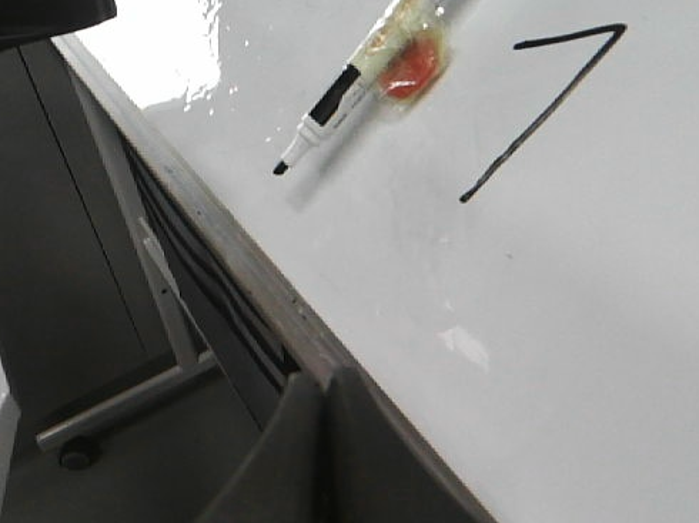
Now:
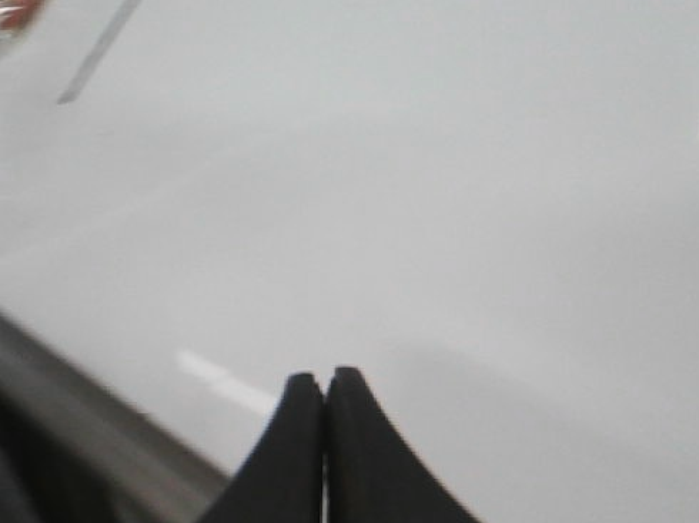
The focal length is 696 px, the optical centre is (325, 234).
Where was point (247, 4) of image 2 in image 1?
[693, 160]
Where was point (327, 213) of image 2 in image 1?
out of view
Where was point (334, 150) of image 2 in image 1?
out of view
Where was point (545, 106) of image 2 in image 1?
out of view
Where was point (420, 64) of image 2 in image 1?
out of view
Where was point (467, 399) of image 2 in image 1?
out of view
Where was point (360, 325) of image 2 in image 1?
out of view
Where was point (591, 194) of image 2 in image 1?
out of view
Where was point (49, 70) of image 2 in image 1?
[440, 160]
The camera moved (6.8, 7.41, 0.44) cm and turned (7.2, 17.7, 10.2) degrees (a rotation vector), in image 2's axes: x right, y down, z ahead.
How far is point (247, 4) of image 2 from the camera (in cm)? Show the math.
Same point in image 1: (693, 160)
Lens distortion: small
With the camera's turn undone = (693, 160) rotated by (-7.2, -17.7, -10.2) degrees = (440, 212)
Disparity in y = 212 − 4 = 208 px
Pixels from centre = 212 − 234 = -22 px
Depth = (focal length × move down − pixels from centre × move ahead) ÷ disparity = (696 × 7.41 − (-22) × 0.44) ÷ 208 = (5157.36 − (-9.68)) ÷ 208 = 5167.04 ÷ 208 = 24.8 cm
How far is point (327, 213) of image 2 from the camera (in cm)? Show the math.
Same point in image 1: out of view, so can't triangulate
Estimated depth ≈ 20.6 cm
